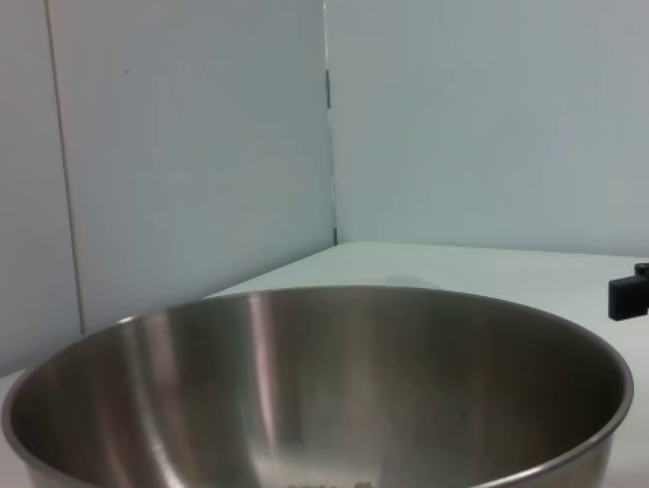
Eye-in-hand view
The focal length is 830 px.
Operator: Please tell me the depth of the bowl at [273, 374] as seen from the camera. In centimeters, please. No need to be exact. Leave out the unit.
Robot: 41
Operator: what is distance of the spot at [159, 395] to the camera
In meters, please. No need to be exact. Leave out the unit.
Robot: 0.37
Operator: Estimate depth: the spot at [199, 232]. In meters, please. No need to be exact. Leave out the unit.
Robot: 0.78
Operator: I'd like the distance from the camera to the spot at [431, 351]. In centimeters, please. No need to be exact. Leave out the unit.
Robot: 40
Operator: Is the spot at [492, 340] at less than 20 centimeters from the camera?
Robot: No
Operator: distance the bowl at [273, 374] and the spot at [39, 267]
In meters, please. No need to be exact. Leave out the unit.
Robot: 0.29
